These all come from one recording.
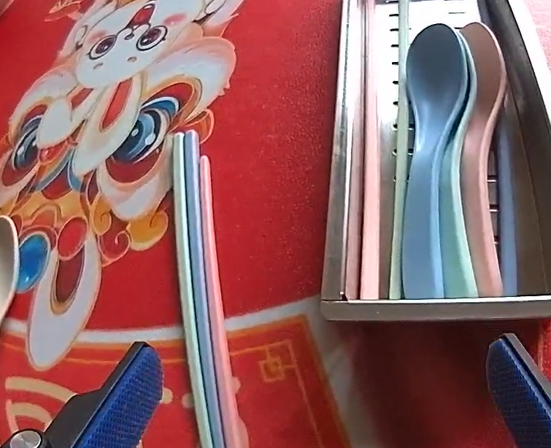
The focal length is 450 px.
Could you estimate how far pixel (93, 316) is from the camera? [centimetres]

22.0

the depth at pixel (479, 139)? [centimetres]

17.9

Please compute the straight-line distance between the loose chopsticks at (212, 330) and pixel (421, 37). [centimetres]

17.9

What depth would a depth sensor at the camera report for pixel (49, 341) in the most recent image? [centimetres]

22.2

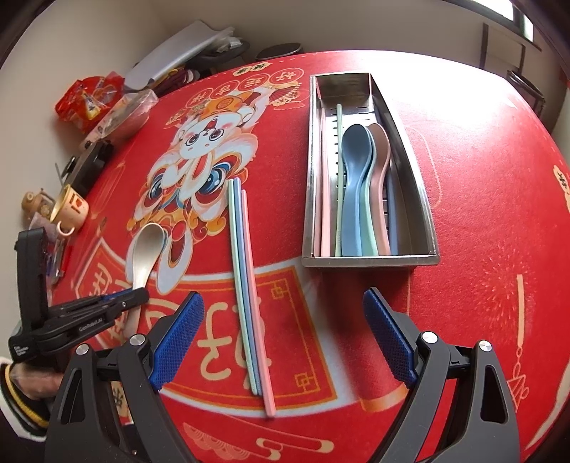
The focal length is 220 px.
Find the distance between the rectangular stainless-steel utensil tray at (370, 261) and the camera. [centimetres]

13.3

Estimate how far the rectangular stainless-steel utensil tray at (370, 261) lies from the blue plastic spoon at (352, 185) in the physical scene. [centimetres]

7.9

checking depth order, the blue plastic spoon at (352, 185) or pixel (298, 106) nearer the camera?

blue plastic spoon at (352, 185)

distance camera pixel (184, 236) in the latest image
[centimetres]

24.1

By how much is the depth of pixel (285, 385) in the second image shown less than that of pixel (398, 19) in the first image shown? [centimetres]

10.7

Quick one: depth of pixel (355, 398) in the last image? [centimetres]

12.7

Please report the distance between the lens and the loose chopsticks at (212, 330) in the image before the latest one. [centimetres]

19.2

